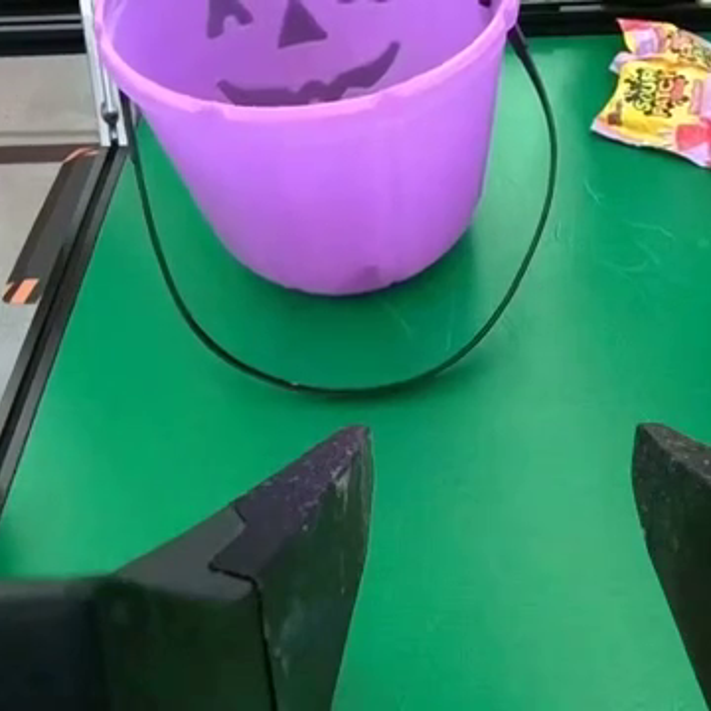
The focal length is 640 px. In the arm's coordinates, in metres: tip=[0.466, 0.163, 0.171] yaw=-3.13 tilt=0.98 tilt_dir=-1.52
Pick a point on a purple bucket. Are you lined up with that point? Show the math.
Purple bucket: pixel (265, 76)
Where the gripper would land if lowered straight down: (491, 657)
Offset right in the picture ~ -0.117 m
Offset up in the picture ~ 0.292 m
Picture right, in the arm's axes = (cos(yaw), sin(yaw)) = (cos(-3.13), sin(-3.13)) = (-1.000, -0.012)
Picture up, in the arm's axes = (-sin(yaw), cos(yaw)) = (0.012, -1.000)
Move = offset right * picture right + offset up * picture up = -0.117 * (-1.000, -0.012) + 0.292 * (0.012, -1.000) = (0.121, -0.291) m
New position = tip + move = (0.466, 0.163) + (0.121, -0.291) = (0.587, -0.128) m
Distance to move = sqrt(0.121**2 + (-0.291)**2) = 0.315 m
Lined up (within 0.02 m)? 0.315 >= 0.02, so no
